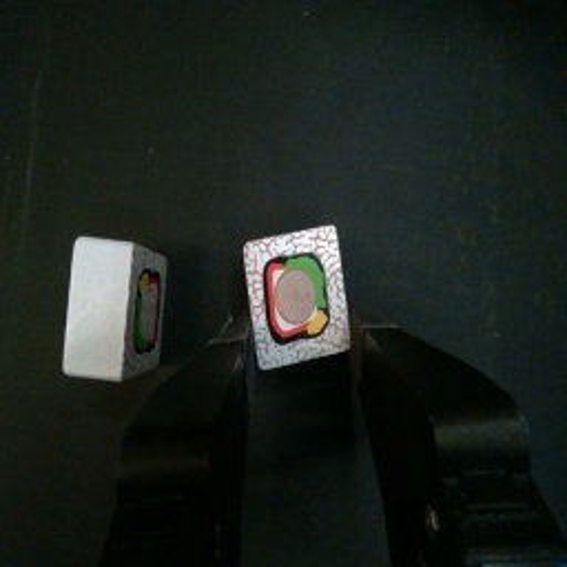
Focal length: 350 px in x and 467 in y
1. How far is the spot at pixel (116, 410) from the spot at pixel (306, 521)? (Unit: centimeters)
8.9 cm
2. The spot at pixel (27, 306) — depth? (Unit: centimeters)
15.1 cm
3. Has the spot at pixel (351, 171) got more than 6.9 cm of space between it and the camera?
Yes
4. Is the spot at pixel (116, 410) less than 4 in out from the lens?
No
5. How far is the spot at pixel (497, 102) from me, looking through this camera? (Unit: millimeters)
163 mm
